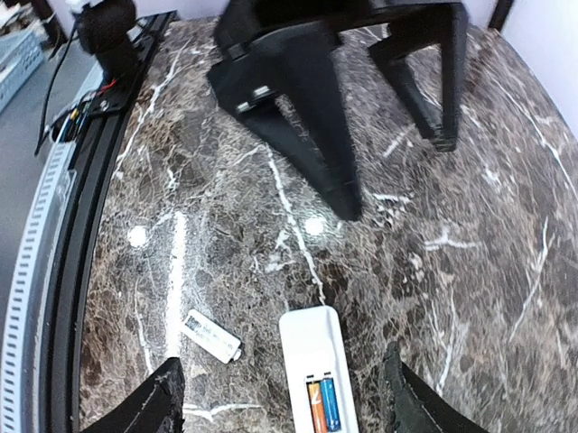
### How far away from the viewer does the blue battery near (328, 387) sit?
Options: 127 millimetres | 212 millimetres | 76 millimetres
212 millimetres

### What forward advance puts the fingertips level with the orange battery near (316, 400)?
Options: 65 millimetres | 128 millimetres | 33 millimetres | 17 millimetres
65 millimetres

### Check the wrist cam and decide if the hand goes up or down to aim at the orange battery near (316, 400).
Options: down | up
down

### Left/right offset of the orange battery near (316, 400) with respect to the end effector?
Options: left by 27 millimetres | right by 27 millimetres
right by 27 millimetres

### Which way is the blue battery near (328, 387) from the fingertips, left or right, and how far?
Options: left by 36 millimetres | right by 36 millimetres
right by 36 millimetres

### Does the robot need to move its hand up or down, as its camera sees things, to point at the blue battery near (328, 387)?
Options: up | down
down

